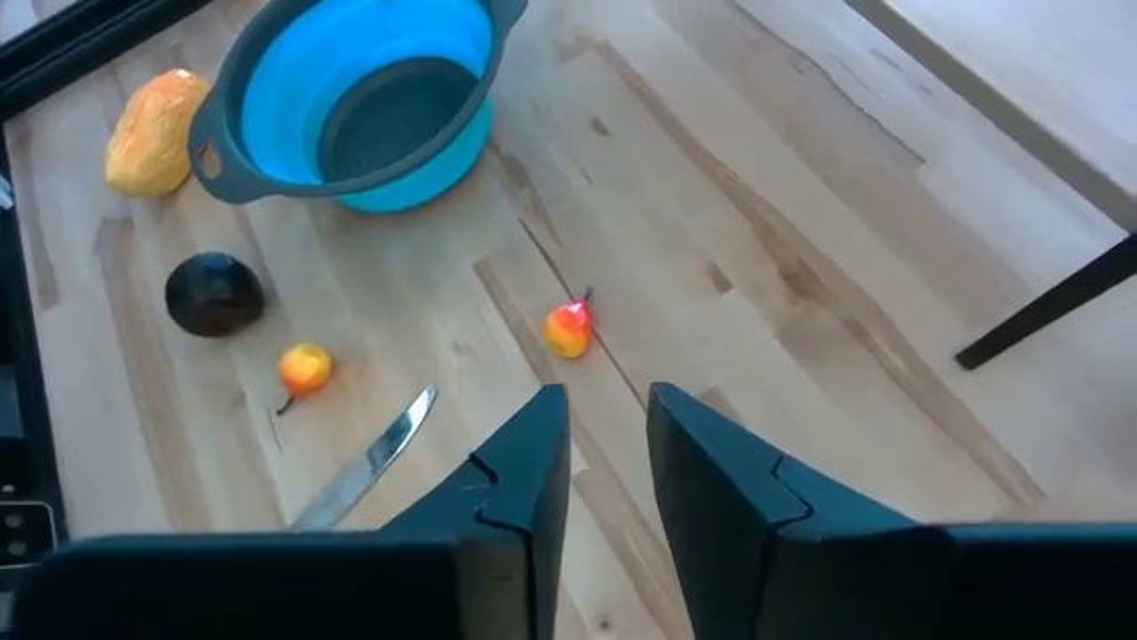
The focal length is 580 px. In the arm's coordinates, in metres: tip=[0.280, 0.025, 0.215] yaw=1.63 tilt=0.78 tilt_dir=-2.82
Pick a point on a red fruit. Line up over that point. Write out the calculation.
Red fruit: at (565, 329)
Going straight down, the gripper lands at: (687, 505)
Offset right in the picture: about -0.062 m
Offset up in the picture: about 0.097 m
Picture right, in the arm's axes = (cos(yaw), sin(yaw)) = (cos(1.63), sin(1.63)) = (-0.059, 0.998)
Picture up, in the arm's axes = (-sin(yaw), cos(yaw)) = (-0.998, -0.059)
Move = offset right * picture right + offset up * picture up = -0.062 * (-0.059, 0.998) + 0.097 * (-0.998, -0.059) = (-0.093, -0.068) m
Goal = tip + move = (0.280, 0.025) + (-0.093, -0.068) = (0.187, -0.043) m
Length of the move = sqrt((-0.093)^2 + (-0.068)^2) = 0.115 m
Lined up already (within 0.02 m)? 0.115 >= 0.02, so no
